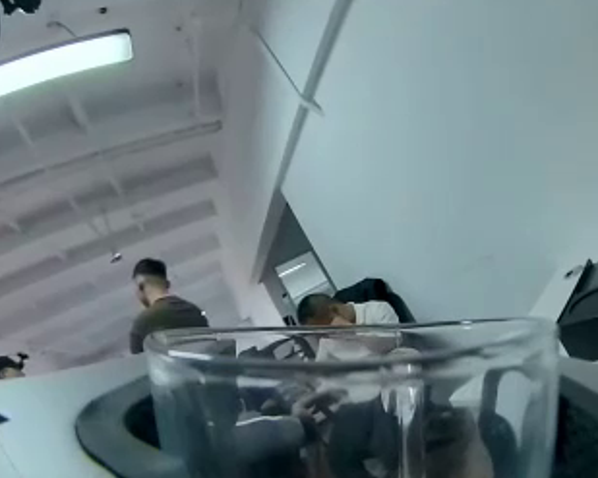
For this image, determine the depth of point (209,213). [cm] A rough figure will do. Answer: 522
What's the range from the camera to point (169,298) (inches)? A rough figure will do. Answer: 58
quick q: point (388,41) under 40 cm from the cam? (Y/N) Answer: N
